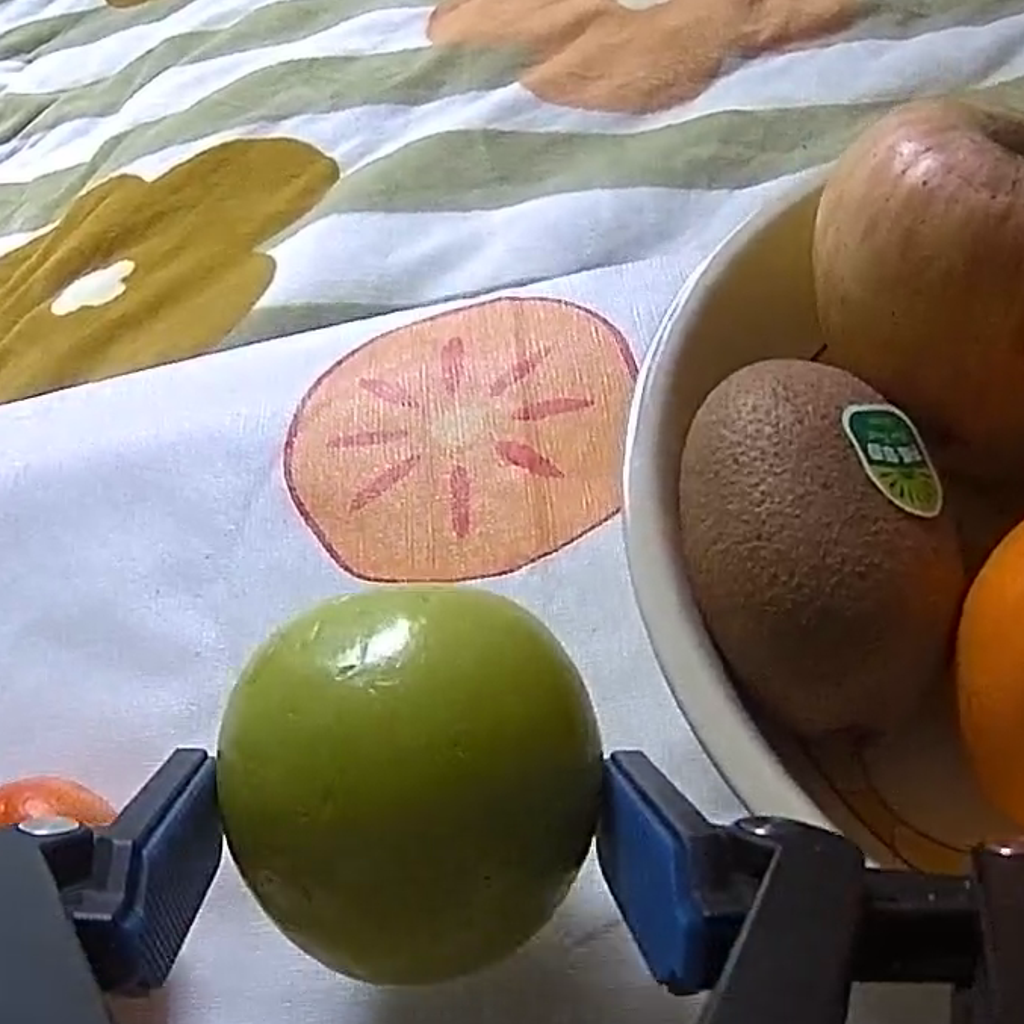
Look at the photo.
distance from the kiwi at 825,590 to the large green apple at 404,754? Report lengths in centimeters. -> 7.1
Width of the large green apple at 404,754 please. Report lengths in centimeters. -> 4.5
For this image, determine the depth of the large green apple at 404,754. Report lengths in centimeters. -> 12.1
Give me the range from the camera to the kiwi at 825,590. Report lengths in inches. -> 6.1
